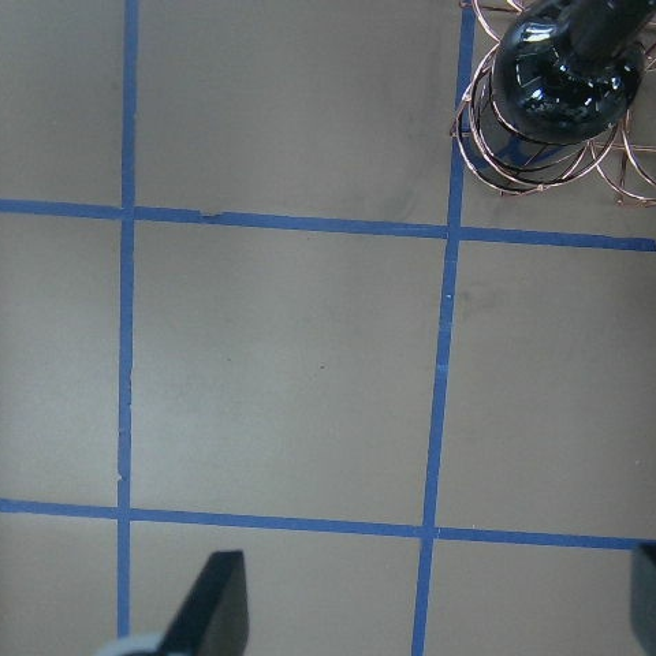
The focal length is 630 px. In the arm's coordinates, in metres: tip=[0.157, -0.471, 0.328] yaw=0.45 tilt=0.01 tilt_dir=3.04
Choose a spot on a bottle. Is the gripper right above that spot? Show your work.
Bottle: pixel (570, 58)
Going straight down, the gripper lands at: (409, 367)
Offset right in the image ≈ 0.069 m
Offset up in the image ≈ 0.166 m
Image right, in the arm's axes = (cos(yaw), sin(yaw)) = (cos(0.45), sin(0.45)) = (0.900, 0.435)
Image up, in the arm's axes = (-sin(yaw), cos(yaw)) = (-0.435, 0.900)
Move = offset right × image right + offset up × image up = 0.069 × (0.900, 0.435) + 0.166 × (-0.435, 0.900) = (-0.010, 0.179) m
Target = tip + move = (0.157, -0.471) + (-0.010, 0.179) = (0.147, -0.292) m
Length of the move = √((-0.010)² + 0.179²) = 0.179 m
Lined up (within 0.02 m)? 0.179 ≥ 0.02, so no
